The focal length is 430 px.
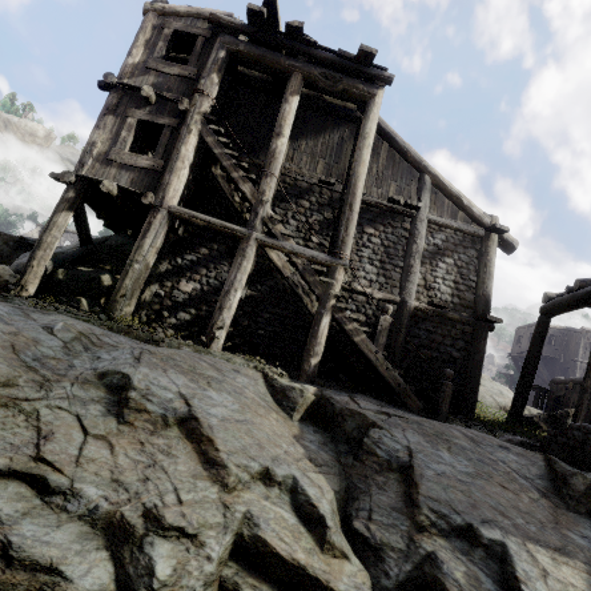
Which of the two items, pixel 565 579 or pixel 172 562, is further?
pixel 565 579

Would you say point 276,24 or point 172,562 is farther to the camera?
point 276,24

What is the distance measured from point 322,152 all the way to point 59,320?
957 cm

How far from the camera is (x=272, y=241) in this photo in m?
10.6

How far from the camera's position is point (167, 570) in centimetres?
478

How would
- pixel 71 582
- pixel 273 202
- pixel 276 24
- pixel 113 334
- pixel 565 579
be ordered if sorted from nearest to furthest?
pixel 71 582, pixel 565 579, pixel 113 334, pixel 276 24, pixel 273 202

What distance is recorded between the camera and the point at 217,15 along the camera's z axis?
36.3ft

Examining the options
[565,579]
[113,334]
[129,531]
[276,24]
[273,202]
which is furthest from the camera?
[273,202]

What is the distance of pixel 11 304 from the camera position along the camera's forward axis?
718 cm

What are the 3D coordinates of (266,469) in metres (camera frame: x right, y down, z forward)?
(-0.42, 2.48, 6.23)

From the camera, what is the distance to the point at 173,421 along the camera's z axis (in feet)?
20.2

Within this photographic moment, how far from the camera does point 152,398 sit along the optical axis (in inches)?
240

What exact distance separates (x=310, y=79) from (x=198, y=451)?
996 cm

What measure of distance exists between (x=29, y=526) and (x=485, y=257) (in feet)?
43.2

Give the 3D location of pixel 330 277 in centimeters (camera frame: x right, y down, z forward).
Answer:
(88, -48, 1071)

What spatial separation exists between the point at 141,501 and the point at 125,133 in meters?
9.02

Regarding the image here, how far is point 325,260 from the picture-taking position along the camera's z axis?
422 inches

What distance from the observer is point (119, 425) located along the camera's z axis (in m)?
5.68

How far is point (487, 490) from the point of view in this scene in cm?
708

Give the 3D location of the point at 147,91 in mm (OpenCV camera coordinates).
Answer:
(-3803, -5252, 10558)

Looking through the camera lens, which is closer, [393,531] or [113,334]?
[393,531]

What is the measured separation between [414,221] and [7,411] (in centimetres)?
1174

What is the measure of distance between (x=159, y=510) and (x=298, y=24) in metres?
11.0
